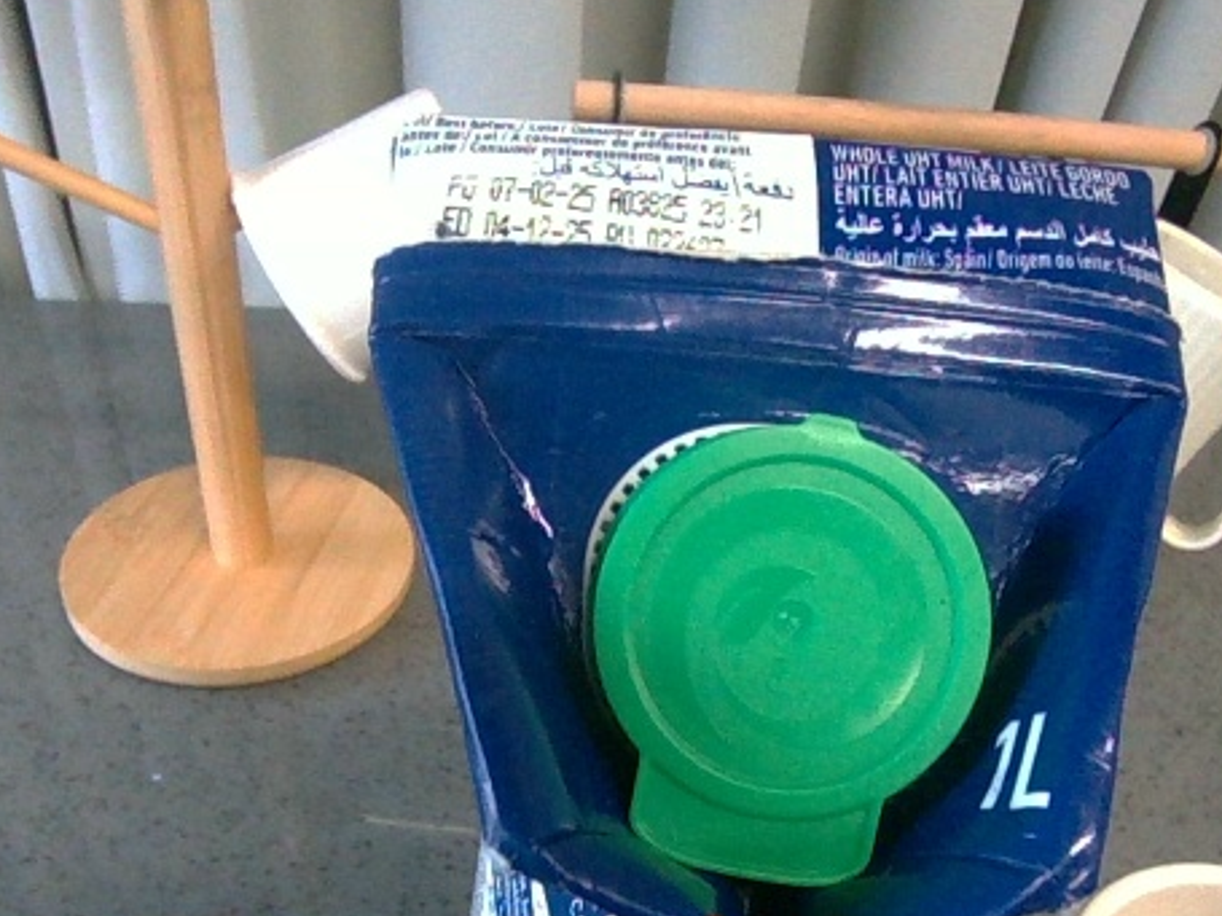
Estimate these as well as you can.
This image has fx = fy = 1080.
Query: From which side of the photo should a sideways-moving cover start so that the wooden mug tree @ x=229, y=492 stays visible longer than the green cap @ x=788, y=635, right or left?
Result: right
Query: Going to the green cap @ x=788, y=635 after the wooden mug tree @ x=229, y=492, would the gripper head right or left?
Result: right
